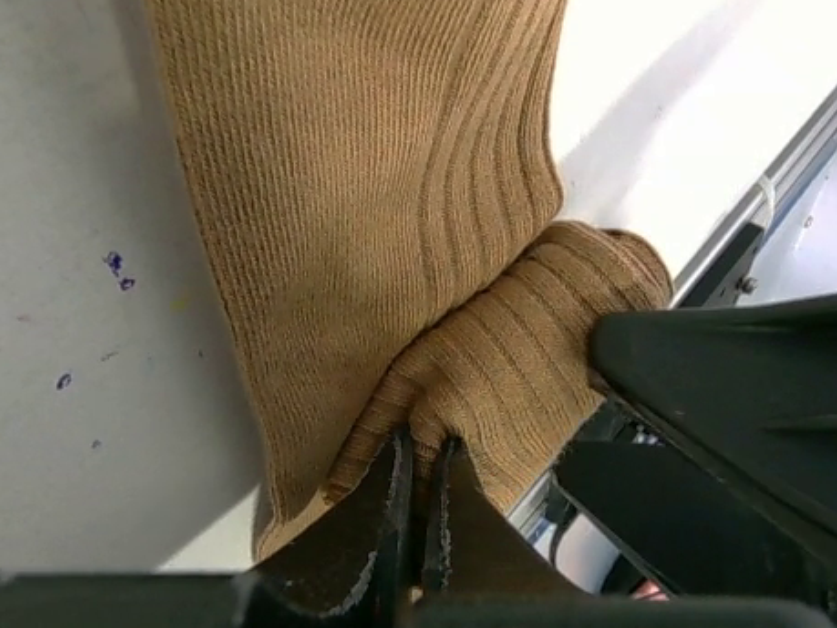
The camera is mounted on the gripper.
**Question:** How far left or right should I steer the arm to line up with the tan-brown soft fabric sock?
**Answer:** left: 0.8cm

